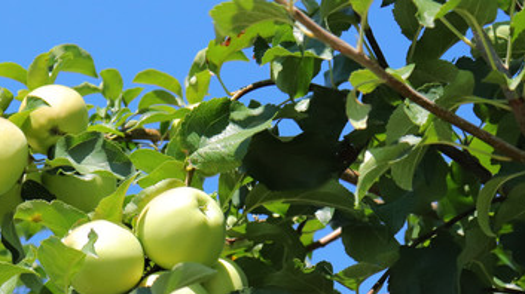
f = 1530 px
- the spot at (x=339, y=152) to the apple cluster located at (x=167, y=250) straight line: 8.2 inches
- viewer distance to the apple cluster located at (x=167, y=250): 46.2 inches
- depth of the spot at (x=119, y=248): 45.6 inches
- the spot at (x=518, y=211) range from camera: 45.9 inches
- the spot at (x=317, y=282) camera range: 49.6 inches
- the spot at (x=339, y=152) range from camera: 50.8 inches
